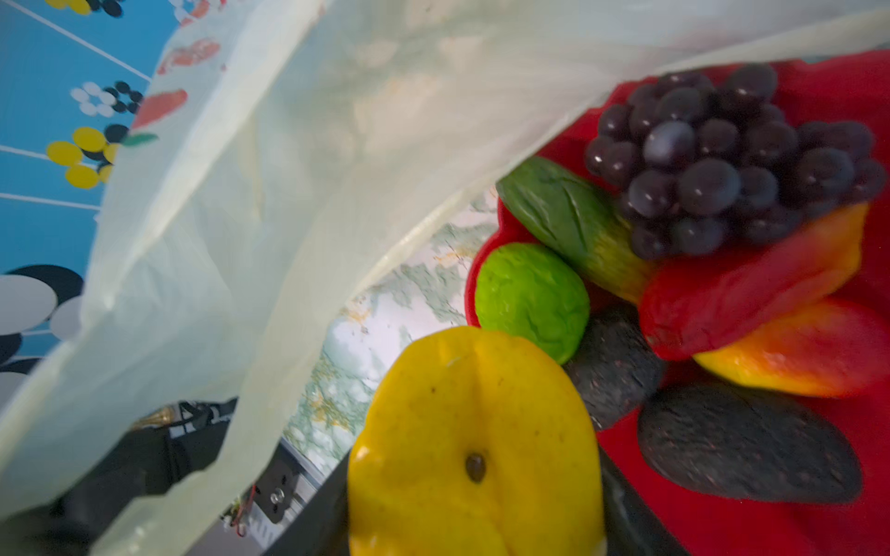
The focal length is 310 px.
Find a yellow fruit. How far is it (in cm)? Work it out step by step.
Pixel: (474, 460)
Opposite edges: (356, 441), (595, 441)
Size in pixels = 595 - 356 = 239 px
True size ≈ 5.8 cm
Depth = focal length · true size / size in pixels = 310 · 5.8 / 239 = 7.5 cm
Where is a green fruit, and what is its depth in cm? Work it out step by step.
Pixel: (533, 302)
Opposite edges: (479, 271), (586, 321)
Size in pixels = √((586 - 479)² + (321 - 271)²) = 118 px
True size ≈ 6.3 cm
Depth = focal length · true size / size in pixels = 310 · 6.3 / 118 = 16.6 cm
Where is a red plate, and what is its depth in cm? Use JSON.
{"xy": [835, 89], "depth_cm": 13.8}
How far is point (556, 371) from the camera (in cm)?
8.3
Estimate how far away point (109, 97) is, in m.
0.406
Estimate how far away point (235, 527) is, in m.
0.363
